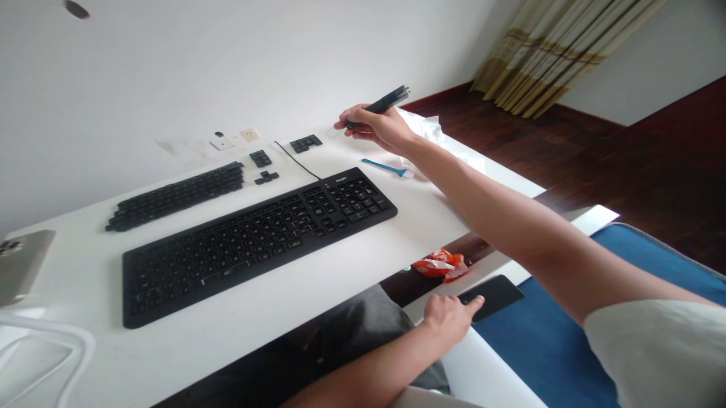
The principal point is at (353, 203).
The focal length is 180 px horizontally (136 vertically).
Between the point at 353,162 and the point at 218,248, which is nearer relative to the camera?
the point at 218,248

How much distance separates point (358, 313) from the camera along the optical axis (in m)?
0.36

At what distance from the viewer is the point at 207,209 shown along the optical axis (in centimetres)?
32.1

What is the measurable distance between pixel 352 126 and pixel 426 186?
0.20 meters

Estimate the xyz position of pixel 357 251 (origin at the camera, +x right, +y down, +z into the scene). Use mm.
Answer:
(6, 95, 262)

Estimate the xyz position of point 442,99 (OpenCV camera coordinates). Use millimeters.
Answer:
(899, -1378, 1762)

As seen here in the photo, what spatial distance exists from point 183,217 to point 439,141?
54.1 centimetres

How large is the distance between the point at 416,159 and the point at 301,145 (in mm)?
260

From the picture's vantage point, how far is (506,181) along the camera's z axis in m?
0.32

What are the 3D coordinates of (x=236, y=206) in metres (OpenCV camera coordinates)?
(-0.210, 0.007, 0.315)

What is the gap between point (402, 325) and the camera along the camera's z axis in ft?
1.21

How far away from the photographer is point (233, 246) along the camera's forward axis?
276mm

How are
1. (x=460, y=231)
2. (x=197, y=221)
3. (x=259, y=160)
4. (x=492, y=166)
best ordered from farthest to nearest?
(x=259, y=160) → (x=492, y=166) → (x=197, y=221) → (x=460, y=231)

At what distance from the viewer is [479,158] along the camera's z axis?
0.35 metres

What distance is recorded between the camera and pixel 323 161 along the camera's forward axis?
0.38 m

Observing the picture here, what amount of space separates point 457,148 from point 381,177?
0.596 feet

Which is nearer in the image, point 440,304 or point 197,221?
point 197,221

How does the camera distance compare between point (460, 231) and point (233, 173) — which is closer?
point (460, 231)

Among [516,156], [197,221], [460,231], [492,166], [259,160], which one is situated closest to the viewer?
[460,231]

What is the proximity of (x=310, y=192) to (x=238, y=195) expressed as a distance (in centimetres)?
14.8

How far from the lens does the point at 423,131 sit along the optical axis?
404 mm

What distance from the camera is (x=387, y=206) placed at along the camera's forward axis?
0.29 metres

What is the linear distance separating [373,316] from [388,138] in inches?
17.46
